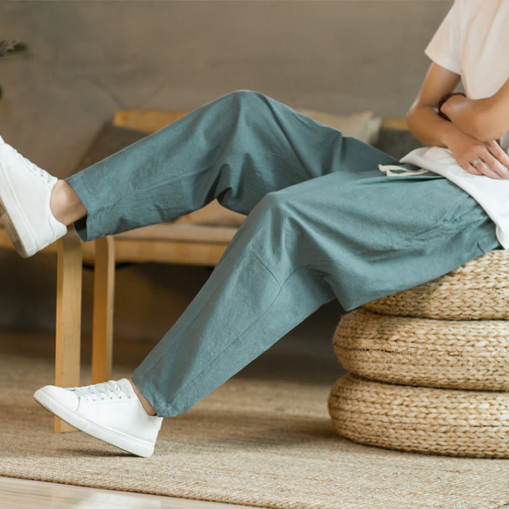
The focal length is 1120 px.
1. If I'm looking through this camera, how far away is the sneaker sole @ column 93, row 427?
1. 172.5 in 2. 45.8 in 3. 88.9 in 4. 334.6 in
3. 88.9 in
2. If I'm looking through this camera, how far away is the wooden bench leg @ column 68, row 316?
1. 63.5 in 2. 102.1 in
2. 102.1 in
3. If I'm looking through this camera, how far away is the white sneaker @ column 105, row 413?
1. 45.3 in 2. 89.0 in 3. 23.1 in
2. 89.0 in
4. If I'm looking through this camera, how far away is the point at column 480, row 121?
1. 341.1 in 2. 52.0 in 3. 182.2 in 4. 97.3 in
4. 97.3 in
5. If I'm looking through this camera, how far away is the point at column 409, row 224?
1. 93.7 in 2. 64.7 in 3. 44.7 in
1. 93.7 in
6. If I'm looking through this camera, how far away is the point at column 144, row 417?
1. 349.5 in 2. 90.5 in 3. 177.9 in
2. 90.5 in
